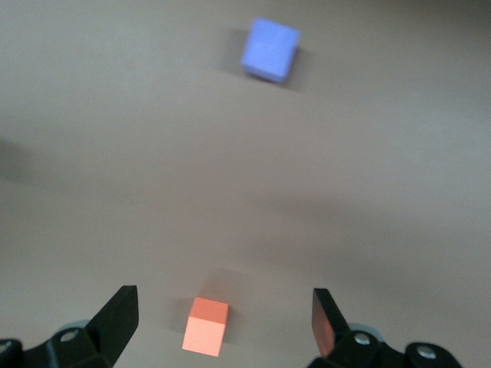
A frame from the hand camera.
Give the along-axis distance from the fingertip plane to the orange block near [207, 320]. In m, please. roughly 0.299 m
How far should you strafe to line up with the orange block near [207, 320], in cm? 5.2 cm left
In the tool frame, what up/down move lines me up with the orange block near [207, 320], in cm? 19.7 cm down
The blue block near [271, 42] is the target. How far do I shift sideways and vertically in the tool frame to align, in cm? 4.5 cm right / 22.0 cm up
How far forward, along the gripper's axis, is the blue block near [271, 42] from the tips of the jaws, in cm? roughly 25.2 cm
